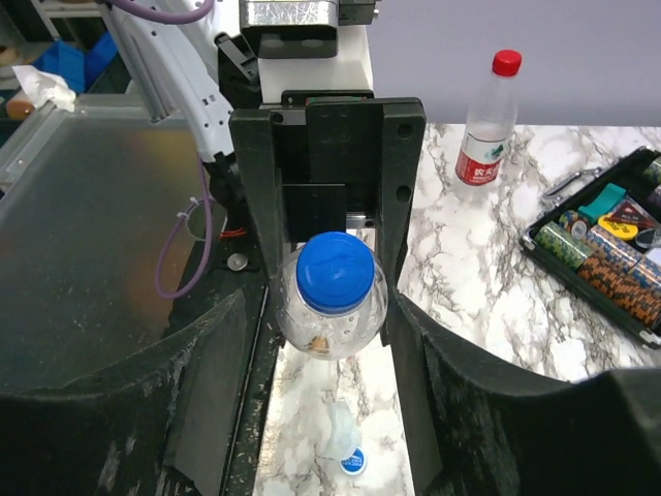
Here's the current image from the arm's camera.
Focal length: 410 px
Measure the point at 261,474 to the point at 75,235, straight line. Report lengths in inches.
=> 19.0 in
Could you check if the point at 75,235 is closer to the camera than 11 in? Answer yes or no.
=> No
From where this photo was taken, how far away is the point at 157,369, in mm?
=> 82 mm
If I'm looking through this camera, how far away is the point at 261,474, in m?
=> 0.435 m
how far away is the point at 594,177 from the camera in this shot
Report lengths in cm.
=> 62.8 cm
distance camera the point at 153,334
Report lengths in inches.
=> 21.2 in
